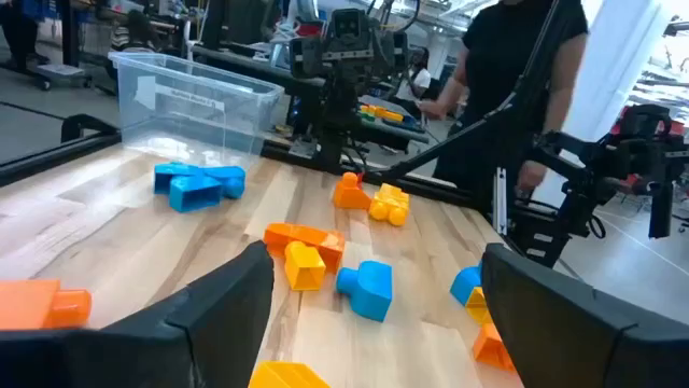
[request] If x were measured rightward from the left edge, which of the small blue block seen at (230, 176) and the image centre would have the higher x, the object or the centre?
[reply] the centre
[request] Suppose the small blue block seen at (230, 176) was the goal and the gripper had been traveling to the right as the camera sees it. Has it stopped short or overshot?
[reply] overshot
[request] If y increases upward from the bottom of the image, is the y of the small blue block seen at (230, 176) minus the y of the small yellow block seen at (305, 265) positive or negative?
[reply] positive
